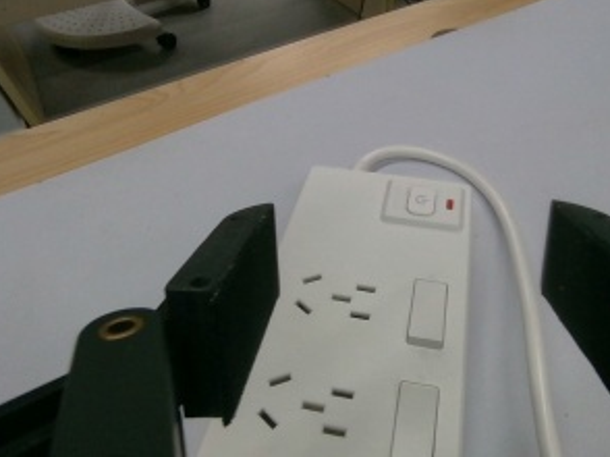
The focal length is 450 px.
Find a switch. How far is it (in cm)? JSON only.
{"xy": [420, 395], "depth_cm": 15.8}
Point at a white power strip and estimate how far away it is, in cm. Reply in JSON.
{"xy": [355, 389], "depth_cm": 16.0}
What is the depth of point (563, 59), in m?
0.354
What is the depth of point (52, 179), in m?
0.271
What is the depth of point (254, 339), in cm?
9.0
